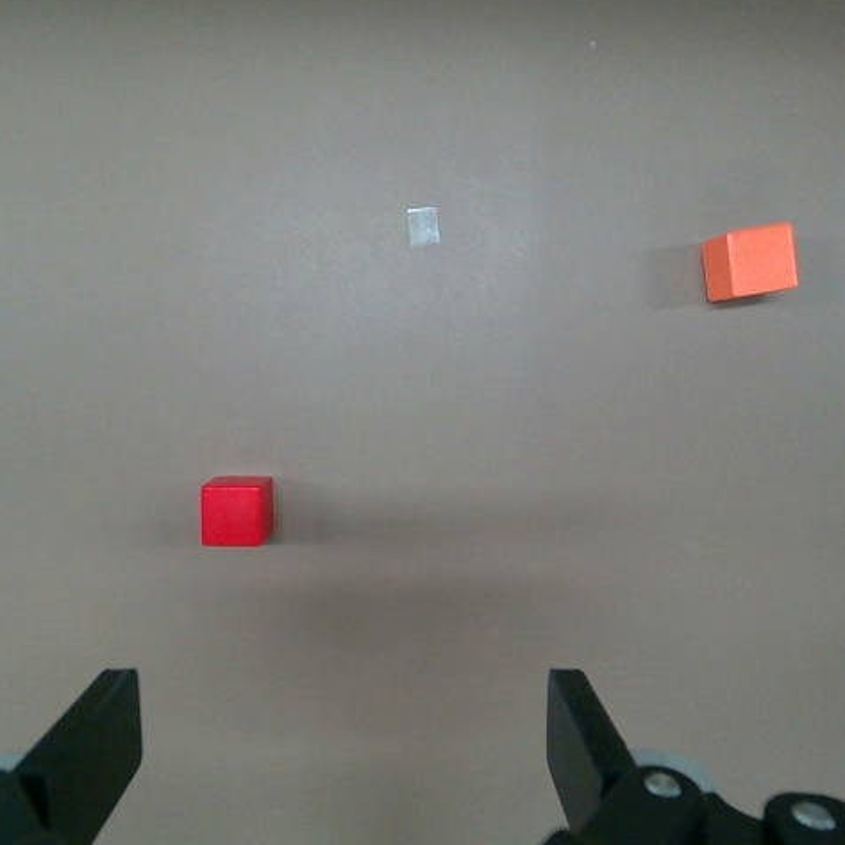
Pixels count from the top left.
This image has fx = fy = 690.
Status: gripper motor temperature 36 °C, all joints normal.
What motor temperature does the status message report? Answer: 36 °C
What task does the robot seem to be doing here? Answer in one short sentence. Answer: The gripper seems to be getting ready to pick up one of the blocks.
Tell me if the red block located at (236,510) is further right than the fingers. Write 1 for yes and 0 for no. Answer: 0
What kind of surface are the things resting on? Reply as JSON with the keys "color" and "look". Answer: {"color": "grey", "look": "plain, flat and smooth"}
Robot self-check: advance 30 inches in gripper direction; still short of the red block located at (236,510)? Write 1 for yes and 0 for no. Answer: 0
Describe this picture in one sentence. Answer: A red cube, an orange block and a small pale, shiny square lie spread out on a plain grey surface, with two black gripper fingers at the bottom of the view.
